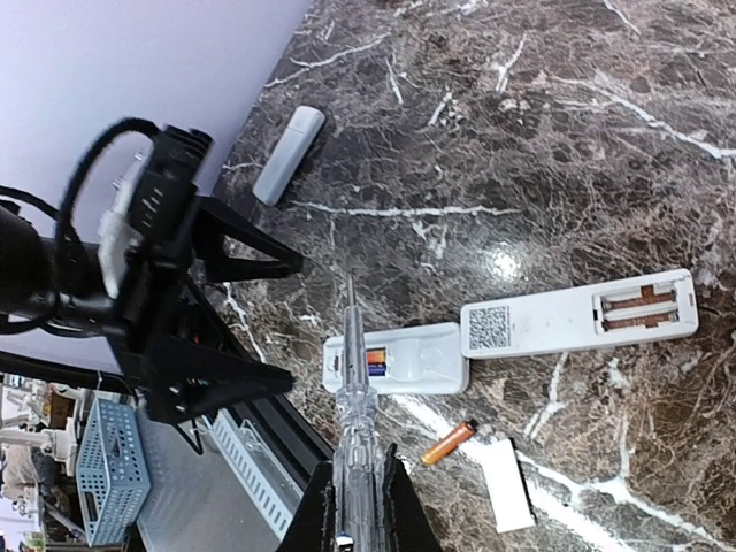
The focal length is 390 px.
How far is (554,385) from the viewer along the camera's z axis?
21.7 centimetres

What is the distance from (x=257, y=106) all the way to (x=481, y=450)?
0.621m

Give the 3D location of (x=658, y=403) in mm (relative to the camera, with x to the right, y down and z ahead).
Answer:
(171, 72, 170)

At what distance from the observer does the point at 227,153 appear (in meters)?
0.678

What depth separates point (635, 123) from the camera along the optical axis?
0.212 m

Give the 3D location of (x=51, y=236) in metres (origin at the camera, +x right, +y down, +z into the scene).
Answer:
(-0.518, -0.068, 0.526)

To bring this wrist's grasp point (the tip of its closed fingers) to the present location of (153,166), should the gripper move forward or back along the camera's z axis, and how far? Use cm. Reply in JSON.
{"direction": "forward", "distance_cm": 5.6}

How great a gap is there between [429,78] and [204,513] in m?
0.586

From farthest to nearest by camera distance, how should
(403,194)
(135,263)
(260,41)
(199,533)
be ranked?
(260,41) > (199,533) > (403,194) > (135,263)

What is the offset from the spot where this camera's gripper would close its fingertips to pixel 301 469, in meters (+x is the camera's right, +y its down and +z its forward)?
(-0.052, 0.130, 0.245)

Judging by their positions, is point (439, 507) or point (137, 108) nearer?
point (439, 507)

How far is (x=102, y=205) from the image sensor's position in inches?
22.68

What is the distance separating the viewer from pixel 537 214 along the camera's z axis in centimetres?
25.3

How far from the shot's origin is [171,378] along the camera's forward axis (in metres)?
0.186

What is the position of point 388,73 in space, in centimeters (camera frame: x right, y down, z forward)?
(3.5, -23.0, 40.4)

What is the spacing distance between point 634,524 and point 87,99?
0.810 metres

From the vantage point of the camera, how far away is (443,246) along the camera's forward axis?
30.1 cm

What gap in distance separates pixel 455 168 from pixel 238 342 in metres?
0.323

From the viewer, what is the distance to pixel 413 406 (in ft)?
0.925

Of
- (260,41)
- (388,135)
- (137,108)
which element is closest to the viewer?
(388,135)

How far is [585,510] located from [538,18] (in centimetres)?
39.0

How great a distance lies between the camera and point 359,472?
8.3 centimetres

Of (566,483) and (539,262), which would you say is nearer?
(566,483)

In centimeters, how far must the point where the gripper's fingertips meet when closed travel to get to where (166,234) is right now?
14.4

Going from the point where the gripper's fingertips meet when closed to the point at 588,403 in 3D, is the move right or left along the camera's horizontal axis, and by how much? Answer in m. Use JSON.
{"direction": "right", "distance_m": 0.138}

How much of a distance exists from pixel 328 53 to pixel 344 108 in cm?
14.7

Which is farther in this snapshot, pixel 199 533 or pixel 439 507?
pixel 199 533
